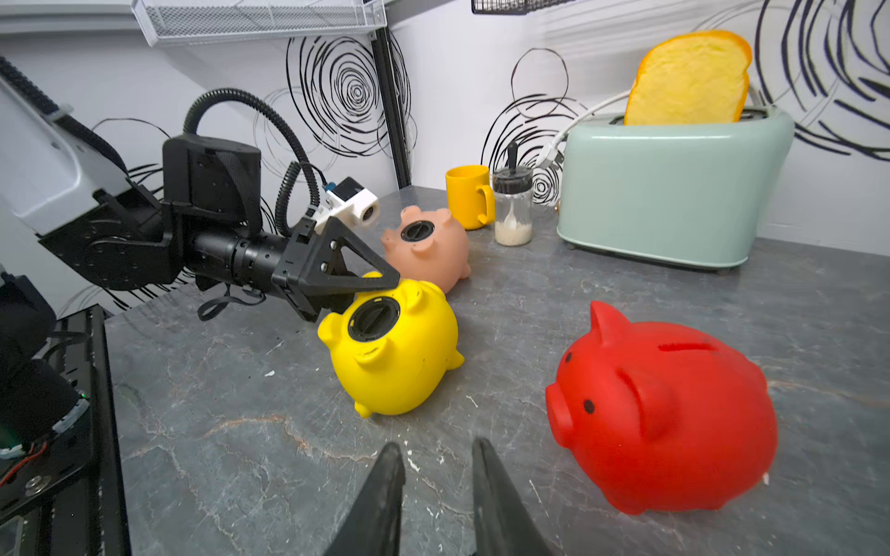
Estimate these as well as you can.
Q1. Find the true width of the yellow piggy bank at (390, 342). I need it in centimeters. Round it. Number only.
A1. 11

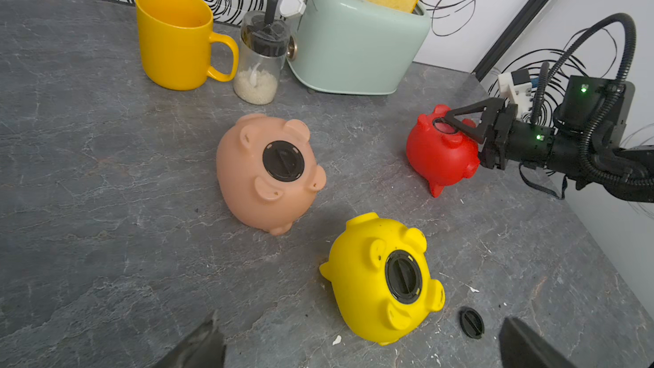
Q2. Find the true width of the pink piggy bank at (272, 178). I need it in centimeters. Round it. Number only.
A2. 11

